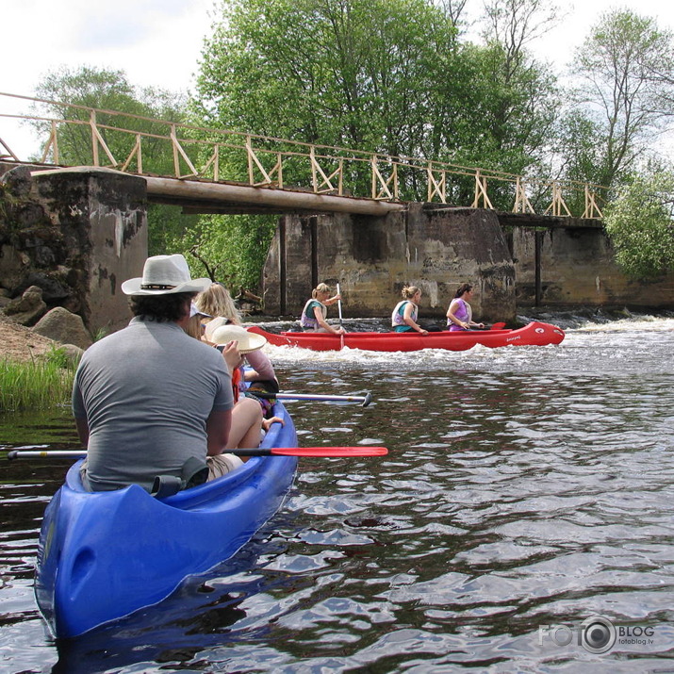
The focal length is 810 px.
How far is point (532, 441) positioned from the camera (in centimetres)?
648

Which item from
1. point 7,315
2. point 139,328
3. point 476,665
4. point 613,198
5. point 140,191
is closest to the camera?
point 476,665

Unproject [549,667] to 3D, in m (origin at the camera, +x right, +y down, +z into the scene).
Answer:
(0.72, 1.13, 2.77)

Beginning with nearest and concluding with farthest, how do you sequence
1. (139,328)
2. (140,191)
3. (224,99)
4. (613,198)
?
1. (139,328)
2. (140,191)
3. (224,99)
4. (613,198)

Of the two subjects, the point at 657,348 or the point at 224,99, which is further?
the point at 224,99

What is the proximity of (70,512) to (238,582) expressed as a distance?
0.83m

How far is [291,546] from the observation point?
13.4 feet

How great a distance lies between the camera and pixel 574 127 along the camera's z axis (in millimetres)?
35719

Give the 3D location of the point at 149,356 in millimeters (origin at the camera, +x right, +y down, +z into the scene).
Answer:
(-790, 83, 3412)

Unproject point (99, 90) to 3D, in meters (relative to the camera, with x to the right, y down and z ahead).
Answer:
(-11.54, -12.00, 39.38)

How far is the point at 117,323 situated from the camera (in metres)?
13.3

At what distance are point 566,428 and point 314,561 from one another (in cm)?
378

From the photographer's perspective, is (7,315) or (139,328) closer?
(139,328)

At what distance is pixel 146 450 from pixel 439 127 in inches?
1141

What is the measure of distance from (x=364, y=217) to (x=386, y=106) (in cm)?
717

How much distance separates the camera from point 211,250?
31984mm

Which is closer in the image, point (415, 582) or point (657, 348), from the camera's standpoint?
point (415, 582)

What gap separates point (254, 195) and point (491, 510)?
644 inches

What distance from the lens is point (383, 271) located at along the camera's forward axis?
24.4m

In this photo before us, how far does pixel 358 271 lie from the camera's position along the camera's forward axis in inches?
981

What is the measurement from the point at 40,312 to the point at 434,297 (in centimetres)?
1334

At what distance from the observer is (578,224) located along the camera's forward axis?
28906 mm

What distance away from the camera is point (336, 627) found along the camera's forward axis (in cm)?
313
